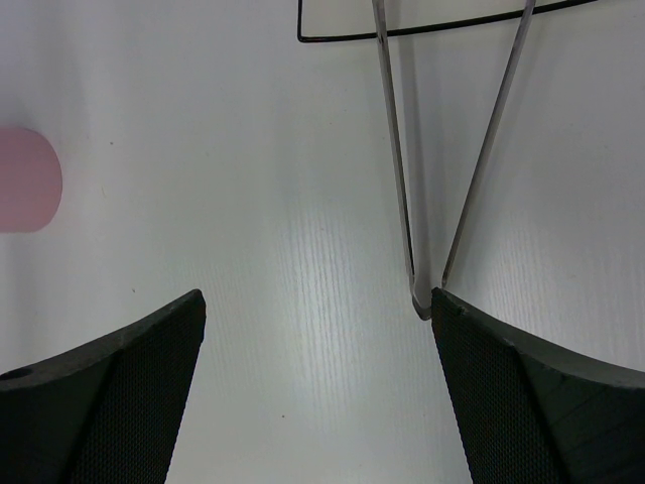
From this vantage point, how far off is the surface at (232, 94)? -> Depth: 12.4 in.
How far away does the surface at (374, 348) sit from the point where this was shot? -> Around 11.5 in.
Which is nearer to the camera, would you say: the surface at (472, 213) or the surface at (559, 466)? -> The surface at (559, 466) is nearer.
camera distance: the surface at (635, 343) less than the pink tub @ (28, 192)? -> yes
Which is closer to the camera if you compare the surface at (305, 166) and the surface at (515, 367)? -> It looks like the surface at (515, 367) is nearer.
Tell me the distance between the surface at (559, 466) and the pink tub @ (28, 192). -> That's roughly 17.5 in.
